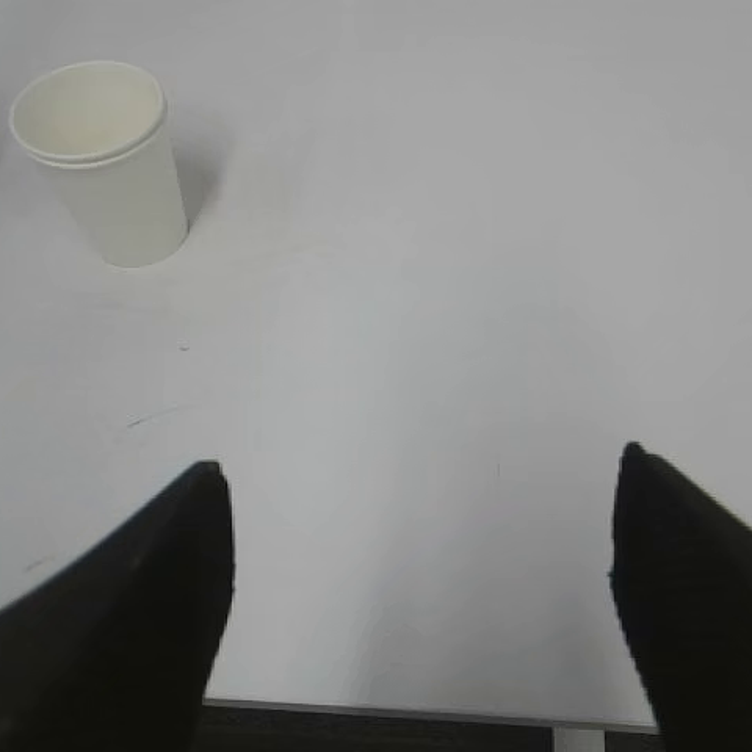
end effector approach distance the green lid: no green lid in view
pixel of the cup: 101,159
